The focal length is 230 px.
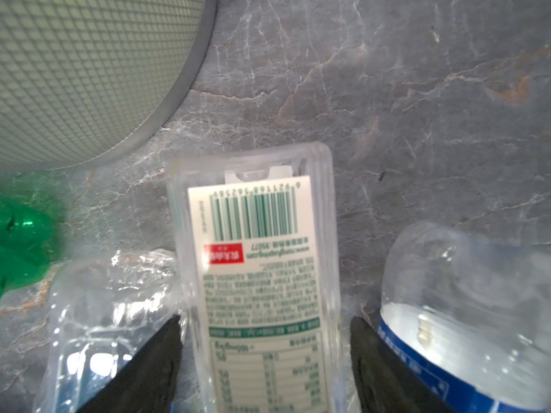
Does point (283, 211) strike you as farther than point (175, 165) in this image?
No

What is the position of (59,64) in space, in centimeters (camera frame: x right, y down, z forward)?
(-7.4, -4.6, 7.5)

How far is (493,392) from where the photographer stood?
83 mm

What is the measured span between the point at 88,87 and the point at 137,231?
89 mm

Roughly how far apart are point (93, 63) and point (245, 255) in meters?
0.090

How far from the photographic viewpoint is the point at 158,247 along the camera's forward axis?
0.152 metres

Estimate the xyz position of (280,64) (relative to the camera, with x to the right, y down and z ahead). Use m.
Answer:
(0.003, -0.079, 0.136)

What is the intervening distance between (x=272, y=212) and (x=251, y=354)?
4.4cm

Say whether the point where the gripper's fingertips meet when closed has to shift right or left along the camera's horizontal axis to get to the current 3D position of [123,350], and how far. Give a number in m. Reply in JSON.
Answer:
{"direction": "left", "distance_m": 0.058}

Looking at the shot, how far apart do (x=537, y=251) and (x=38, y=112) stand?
244mm

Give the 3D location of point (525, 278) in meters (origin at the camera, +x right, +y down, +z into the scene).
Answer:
(0.136, 0.037, 0.134)

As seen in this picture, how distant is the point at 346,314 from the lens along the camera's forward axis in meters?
0.144

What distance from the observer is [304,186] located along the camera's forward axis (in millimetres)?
68

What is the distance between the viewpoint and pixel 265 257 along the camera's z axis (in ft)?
0.231

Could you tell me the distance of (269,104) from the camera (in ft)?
0.453

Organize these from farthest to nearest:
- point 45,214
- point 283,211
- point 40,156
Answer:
point 45,214 → point 40,156 → point 283,211

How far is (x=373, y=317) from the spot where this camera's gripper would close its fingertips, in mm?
80

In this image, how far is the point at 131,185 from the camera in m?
0.150

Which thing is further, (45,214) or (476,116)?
(45,214)

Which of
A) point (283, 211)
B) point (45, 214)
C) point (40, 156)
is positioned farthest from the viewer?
point (45, 214)

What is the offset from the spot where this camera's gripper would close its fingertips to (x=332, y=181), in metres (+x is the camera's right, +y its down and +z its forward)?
(0.039, -0.061, 0.043)

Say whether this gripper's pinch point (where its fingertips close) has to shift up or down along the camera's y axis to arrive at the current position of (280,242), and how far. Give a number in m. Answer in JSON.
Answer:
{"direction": "up", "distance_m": 0.038}

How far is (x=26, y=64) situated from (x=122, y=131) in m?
0.057

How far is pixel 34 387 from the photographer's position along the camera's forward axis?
0.169m

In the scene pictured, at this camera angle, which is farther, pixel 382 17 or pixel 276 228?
pixel 382 17

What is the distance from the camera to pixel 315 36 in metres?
0.133

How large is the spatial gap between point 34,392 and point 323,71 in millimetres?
294
